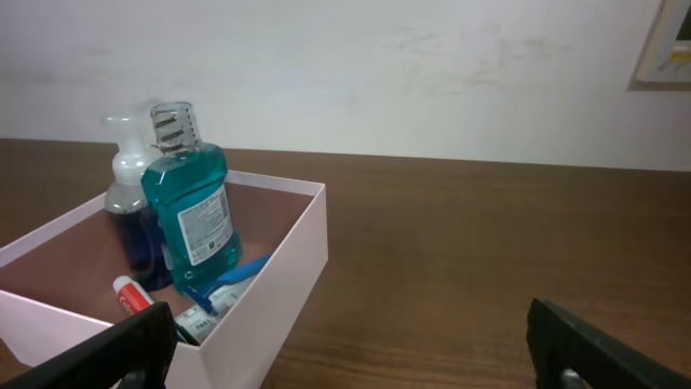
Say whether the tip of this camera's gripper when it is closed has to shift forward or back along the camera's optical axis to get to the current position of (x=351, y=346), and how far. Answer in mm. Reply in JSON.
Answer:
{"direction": "forward", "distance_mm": 191}

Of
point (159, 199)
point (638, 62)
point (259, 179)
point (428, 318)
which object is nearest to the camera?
point (159, 199)

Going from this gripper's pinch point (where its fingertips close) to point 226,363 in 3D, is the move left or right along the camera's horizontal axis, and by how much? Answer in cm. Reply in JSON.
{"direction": "left", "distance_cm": 6.8}

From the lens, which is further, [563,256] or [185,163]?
[563,256]

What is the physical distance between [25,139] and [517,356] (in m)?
0.931

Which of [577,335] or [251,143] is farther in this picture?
[251,143]

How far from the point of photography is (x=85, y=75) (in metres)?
0.634

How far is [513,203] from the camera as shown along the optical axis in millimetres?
482

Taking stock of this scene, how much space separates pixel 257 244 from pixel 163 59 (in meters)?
0.413

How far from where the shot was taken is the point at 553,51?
521 mm

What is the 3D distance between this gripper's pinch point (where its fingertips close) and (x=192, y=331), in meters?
0.216

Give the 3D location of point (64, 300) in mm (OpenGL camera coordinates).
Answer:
(-242, -94, -302)

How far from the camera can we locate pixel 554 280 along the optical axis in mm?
349

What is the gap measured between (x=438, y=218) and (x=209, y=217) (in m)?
0.278

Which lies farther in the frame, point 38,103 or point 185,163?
point 38,103

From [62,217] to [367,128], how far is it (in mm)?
448

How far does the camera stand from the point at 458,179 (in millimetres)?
545

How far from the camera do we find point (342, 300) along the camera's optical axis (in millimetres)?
329

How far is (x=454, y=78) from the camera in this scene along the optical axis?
558mm

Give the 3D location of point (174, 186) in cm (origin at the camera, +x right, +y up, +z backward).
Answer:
(-13.3, 0.5, -27.5)

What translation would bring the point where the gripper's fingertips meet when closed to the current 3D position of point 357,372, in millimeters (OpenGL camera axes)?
(12, -102, -171)

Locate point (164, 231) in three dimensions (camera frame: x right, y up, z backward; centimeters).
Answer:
(-15.1, -3.3, -29.6)

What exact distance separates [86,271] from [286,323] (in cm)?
19.3

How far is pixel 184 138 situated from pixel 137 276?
0.505ft

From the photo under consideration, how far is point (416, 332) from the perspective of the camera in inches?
11.69

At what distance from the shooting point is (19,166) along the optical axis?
599 mm

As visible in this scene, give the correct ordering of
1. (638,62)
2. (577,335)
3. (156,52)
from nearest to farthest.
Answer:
(577,335), (638,62), (156,52)
